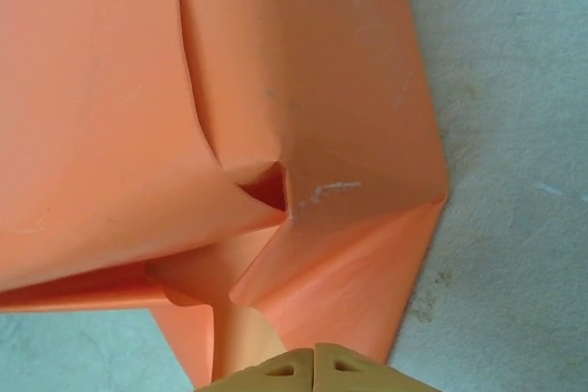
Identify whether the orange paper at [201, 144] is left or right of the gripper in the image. left
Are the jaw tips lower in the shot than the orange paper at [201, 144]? yes
